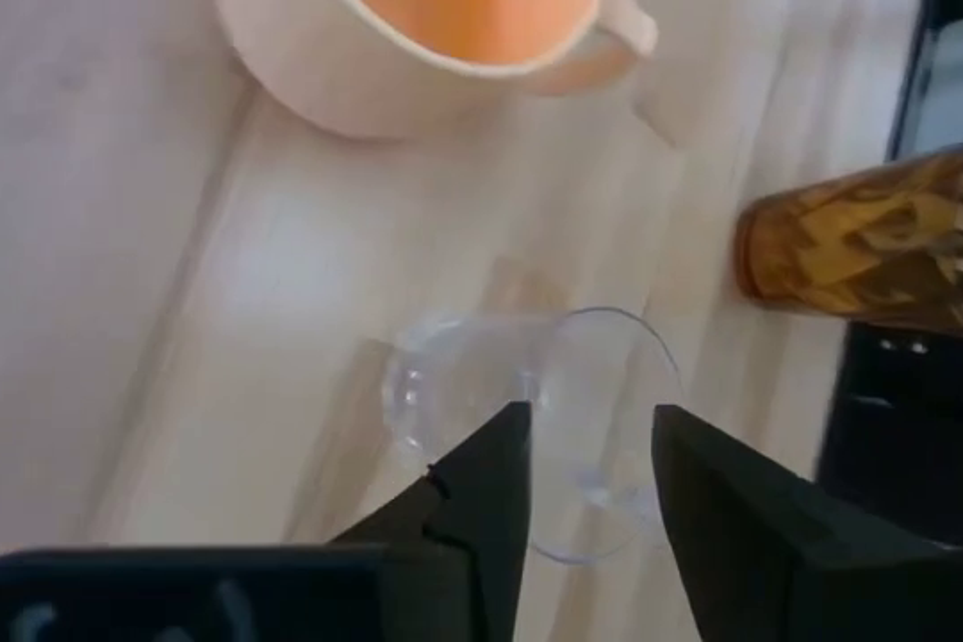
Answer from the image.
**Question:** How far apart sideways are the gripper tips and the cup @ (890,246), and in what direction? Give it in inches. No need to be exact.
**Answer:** From here, 5 inches right.

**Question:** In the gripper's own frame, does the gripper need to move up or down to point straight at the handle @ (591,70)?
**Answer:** Shift up.

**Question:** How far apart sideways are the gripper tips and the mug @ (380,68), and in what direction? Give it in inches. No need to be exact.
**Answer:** From here, 2 inches left.

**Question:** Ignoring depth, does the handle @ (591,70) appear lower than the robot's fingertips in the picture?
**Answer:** No.

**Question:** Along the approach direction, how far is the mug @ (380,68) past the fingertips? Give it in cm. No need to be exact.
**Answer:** Something like 5 centimeters.

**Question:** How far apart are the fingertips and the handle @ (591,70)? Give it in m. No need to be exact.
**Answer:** I'd put it at 0.13 meters.

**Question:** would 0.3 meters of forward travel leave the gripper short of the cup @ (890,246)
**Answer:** no

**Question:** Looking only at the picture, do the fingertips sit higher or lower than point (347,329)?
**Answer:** The fingertips are lower in the picture.

